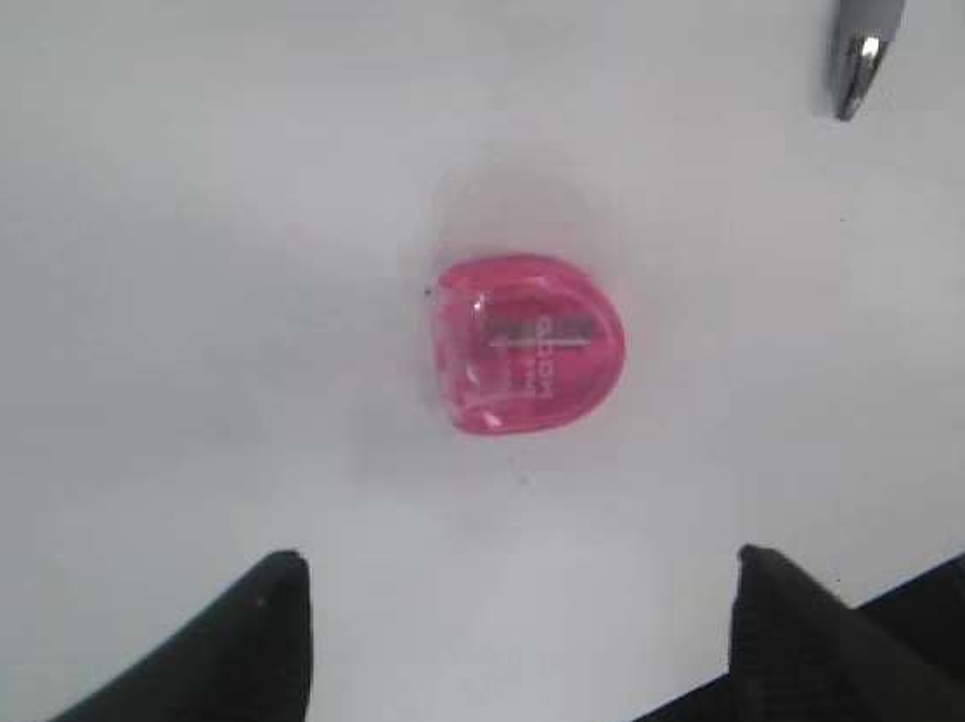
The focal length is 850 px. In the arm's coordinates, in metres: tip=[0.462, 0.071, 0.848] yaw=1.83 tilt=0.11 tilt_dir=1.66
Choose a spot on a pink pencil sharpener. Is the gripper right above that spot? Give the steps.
Pink pencil sharpener: at (529, 336)
Where the gripper would land: (488, 414)
Error right in the image: about 0.009 m
Error up in the image: about 0.017 m
Image right, in the arm's axes = (cos(yaw), sin(yaw)) = (cos(1.83), sin(1.83)) = (-0.256, 0.967)
Image up, in the arm's axes = (-sin(yaw), cos(yaw)) = (-0.967, -0.256)
Move = error right * image right + error up * image up = 0.009 * (-0.256, 0.967) + 0.017 * (-0.967, -0.256) = (-0.019, 0.004) m
Target = tip + move = (0.462, 0.071) + (-0.019, 0.004) = (0.443, 0.075) m
Length of the move = sqrt((-0.019)^2 + 0.004^2) = 0.019 m
Lined up (within 0.02 m)? 0.019 < 0.02, so yes
